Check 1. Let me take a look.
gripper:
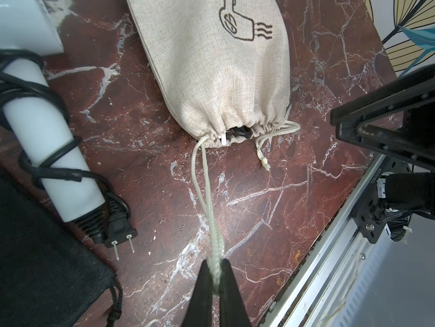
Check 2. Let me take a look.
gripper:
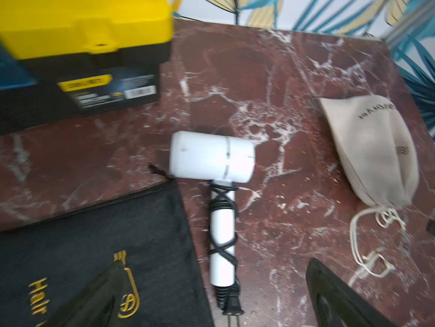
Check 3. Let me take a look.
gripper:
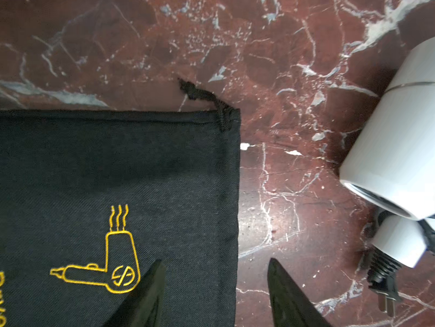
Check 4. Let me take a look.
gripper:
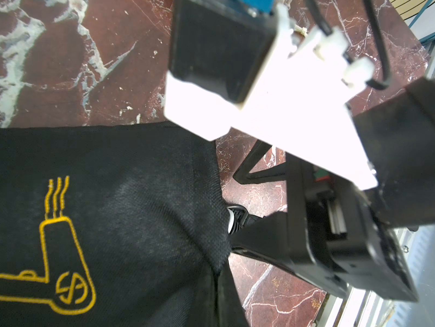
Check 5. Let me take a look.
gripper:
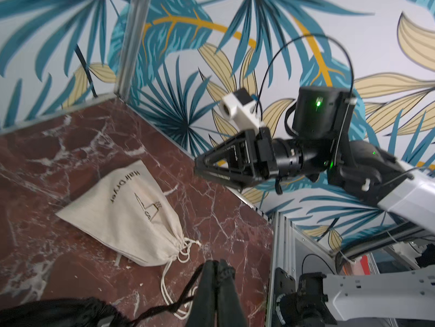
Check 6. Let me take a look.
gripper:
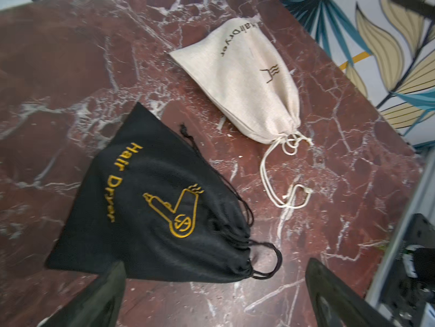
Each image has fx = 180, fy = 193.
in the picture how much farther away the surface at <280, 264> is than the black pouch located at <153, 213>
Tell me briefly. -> Just about 86 mm.
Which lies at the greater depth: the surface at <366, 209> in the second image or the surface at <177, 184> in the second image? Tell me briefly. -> The surface at <366, 209> in the second image is further.
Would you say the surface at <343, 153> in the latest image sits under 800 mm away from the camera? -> yes
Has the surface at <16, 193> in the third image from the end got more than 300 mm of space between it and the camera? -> no
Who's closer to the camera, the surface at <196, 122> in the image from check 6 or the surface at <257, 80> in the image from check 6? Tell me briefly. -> It's the surface at <257, 80> in the image from check 6.
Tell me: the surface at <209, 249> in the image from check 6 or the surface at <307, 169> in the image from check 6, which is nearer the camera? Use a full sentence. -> I'd say the surface at <209, 249> in the image from check 6.
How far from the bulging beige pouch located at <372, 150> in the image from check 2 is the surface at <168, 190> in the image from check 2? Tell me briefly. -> Around 367 mm, point to point.
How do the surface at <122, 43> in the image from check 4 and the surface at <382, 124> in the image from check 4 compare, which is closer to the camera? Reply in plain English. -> Should be the surface at <382, 124> in the image from check 4.
